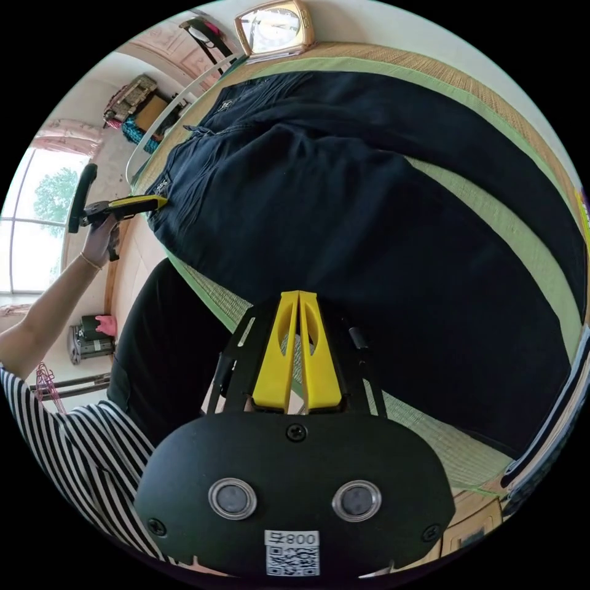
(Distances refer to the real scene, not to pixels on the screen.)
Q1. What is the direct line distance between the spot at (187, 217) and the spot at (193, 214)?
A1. 0.013 meters

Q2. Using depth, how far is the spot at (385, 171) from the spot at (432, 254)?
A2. 0.084 meters

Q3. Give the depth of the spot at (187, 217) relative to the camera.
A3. 0.191 meters

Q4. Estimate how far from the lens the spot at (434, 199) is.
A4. 0.103 meters

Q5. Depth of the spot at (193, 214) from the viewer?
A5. 0.187 meters

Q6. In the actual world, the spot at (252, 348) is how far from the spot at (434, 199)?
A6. 0.177 meters

